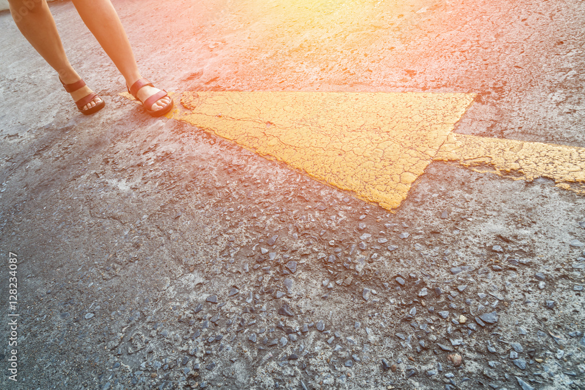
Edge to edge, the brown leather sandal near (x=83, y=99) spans 0.09 m.
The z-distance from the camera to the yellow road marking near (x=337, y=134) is 1.21 m.
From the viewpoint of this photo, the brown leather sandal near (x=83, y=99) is 1.60 m away.
